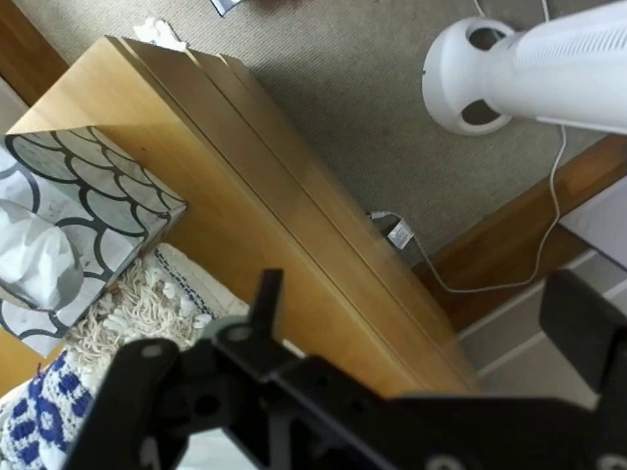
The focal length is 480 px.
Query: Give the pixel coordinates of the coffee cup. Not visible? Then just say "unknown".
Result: unknown
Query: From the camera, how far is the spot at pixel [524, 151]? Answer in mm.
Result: Around 1192 mm
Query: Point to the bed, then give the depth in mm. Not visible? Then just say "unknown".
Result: unknown
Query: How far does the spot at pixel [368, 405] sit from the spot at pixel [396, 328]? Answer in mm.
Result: Around 552 mm
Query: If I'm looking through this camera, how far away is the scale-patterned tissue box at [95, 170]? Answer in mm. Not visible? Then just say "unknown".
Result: Around 359 mm
